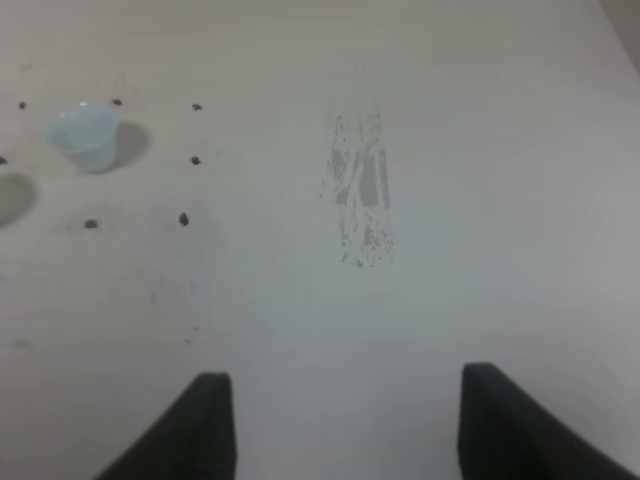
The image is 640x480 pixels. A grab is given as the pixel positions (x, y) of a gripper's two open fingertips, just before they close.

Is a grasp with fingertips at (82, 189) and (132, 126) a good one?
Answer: Yes

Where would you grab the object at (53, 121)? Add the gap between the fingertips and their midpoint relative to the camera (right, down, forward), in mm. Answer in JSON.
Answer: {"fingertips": [[45, 168], [139, 136]], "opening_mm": 79, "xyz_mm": [-186, -77, 504]}

